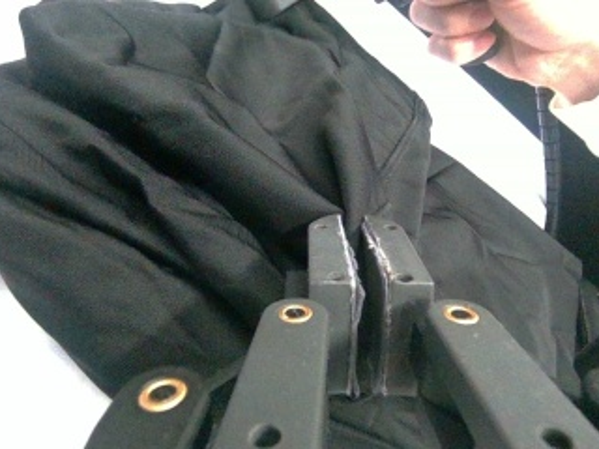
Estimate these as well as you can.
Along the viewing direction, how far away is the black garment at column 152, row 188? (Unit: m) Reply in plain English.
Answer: The distance from the camera to the black garment at column 152, row 188 is 0.105 m.
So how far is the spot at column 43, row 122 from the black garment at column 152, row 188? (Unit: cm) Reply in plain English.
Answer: The distance from the spot at column 43, row 122 to the black garment at column 152, row 188 is 2.9 cm.
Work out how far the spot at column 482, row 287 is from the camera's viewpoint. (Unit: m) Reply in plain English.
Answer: The z-distance from the camera to the spot at column 482, row 287 is 0.187 m.
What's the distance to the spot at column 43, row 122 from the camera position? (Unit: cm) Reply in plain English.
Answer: The camera sees the spot at column 43, row 122 at a depth of 9.8 cm.
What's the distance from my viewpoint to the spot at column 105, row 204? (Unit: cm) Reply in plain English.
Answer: The camera sees the spot at column 105, row 204 at a depth of 9.6 cm.
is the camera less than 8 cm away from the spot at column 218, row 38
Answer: no
